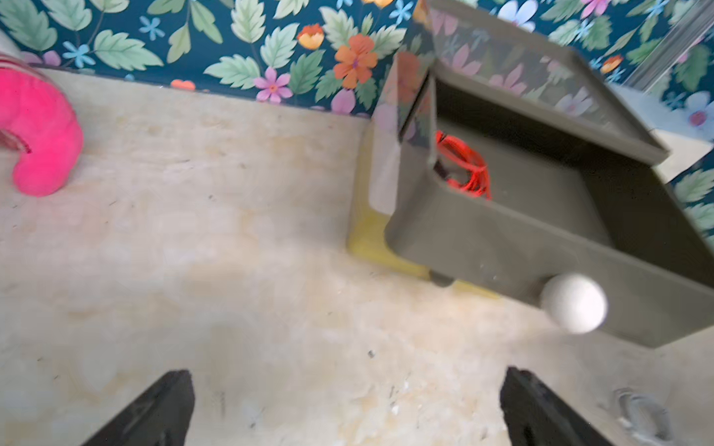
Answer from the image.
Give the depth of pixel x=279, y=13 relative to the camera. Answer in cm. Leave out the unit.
45

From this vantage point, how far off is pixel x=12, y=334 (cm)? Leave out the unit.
24

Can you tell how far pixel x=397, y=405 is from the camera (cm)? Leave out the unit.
30

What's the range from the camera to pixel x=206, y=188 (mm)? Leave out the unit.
370

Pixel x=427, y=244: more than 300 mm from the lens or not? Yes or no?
no

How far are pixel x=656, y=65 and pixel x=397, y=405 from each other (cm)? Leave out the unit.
81

